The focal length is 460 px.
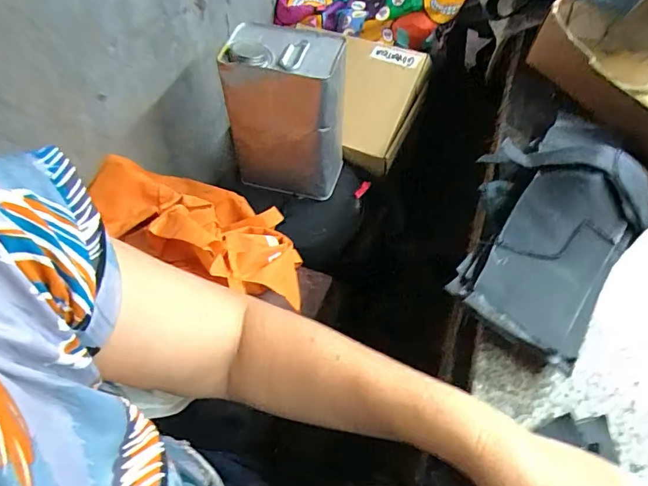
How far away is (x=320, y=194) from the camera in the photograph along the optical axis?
2.407 feet

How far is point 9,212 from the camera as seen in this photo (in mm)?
214

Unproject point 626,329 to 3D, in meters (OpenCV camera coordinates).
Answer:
(0.248, 0.071, 0.374)

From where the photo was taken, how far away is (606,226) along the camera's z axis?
1.246 ft

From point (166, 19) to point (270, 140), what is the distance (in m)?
0.220

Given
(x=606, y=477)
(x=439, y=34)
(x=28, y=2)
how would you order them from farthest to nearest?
(x=439, y=34)
(x=28, y=2)
(x=606, y=477)

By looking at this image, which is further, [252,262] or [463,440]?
[252,262]

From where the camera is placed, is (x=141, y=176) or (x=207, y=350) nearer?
(x=207, y=350)

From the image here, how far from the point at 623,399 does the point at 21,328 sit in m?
0.394

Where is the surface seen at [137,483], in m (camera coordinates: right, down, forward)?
(-0.105, 0.136, 0.261)

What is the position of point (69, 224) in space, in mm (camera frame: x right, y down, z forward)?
(-134, -10, 244)

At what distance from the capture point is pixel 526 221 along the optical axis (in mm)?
393

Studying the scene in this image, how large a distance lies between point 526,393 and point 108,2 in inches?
24.15

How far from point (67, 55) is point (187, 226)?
0.804ft

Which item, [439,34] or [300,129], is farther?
[439,34]

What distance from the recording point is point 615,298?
389 millimetres

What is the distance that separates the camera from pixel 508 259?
15.09 inches

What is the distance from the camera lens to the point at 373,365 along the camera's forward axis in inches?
13.25

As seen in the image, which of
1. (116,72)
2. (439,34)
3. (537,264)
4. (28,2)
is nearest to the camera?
(537,264)

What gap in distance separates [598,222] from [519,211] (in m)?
0.062

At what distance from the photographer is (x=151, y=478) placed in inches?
10.53

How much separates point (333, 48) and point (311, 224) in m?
0.262

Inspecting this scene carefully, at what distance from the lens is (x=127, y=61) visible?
60.0cm
